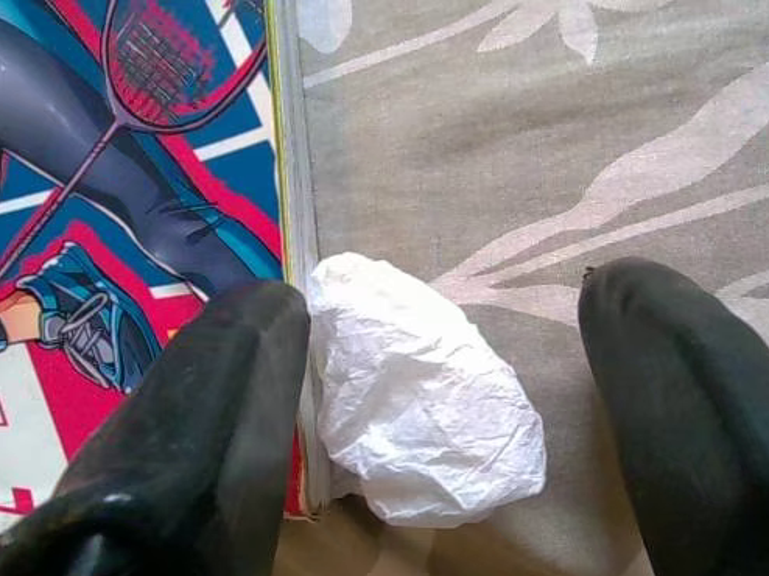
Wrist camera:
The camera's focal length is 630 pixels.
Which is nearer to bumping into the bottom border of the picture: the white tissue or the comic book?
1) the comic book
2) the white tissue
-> 2
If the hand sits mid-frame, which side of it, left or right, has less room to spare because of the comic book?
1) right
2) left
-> 2
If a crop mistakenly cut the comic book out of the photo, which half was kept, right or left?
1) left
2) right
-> 2
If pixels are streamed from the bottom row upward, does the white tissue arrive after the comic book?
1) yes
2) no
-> 2
